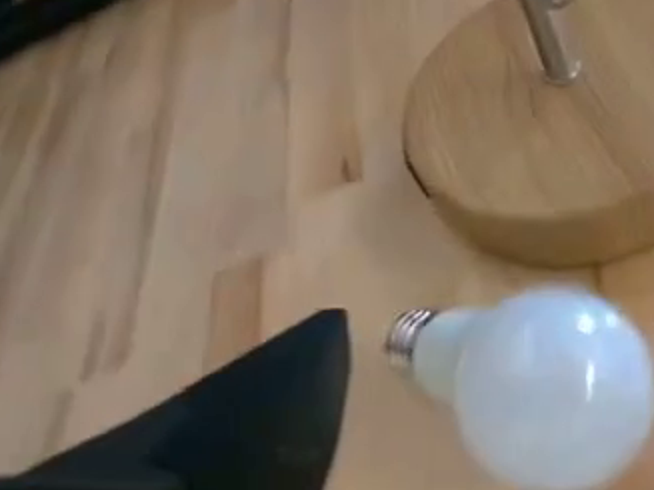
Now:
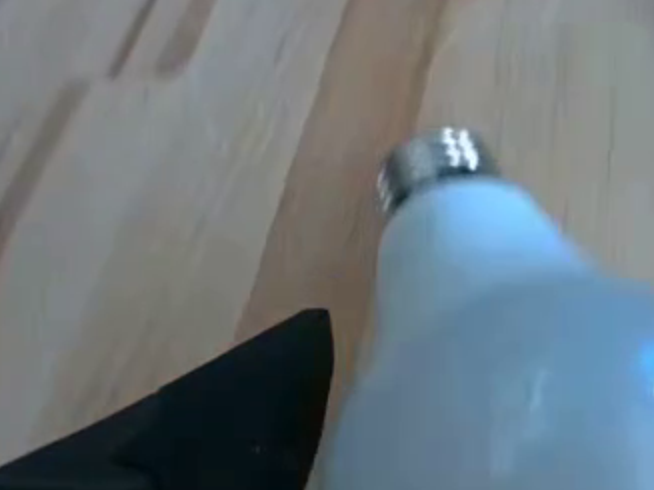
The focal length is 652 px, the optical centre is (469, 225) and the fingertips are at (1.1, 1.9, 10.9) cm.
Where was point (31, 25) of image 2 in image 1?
[24, 367]
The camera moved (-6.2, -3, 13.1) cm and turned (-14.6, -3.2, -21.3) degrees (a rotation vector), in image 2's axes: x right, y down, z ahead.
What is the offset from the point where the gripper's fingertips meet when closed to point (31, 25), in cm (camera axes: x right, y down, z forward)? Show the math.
Match in image 1: (24, 367)
Lens distortion: small
Without the rotation = (24, 367) rotated by (14.6, 3.2, 21.3) degrees = (81, 41)
Parallax in x = 81 - 31 = 50 px
Pixels from centre = 81 - 469 = -388 px
Depth = (focal length * move right - pixels from centre * move ahead) / parallax = (652 * (-6.2) - (-388) * 13.1) / 50 = (-4042.4 - (-5082.8)) / 50 = 1040.4 / 50 = 20.8 cm
Right of the camera ≈ -14.2 cm
Down from the camera ≈ -6.5 cm
From the fingertips = (right, down, depth) - fingertips = (-14.2, -6.5, 20.8) - (1.1, 1.9, 10.9) = (-15.3, -8.4, 9.9) cm
If I closed now, would that point be between the fingertips? no
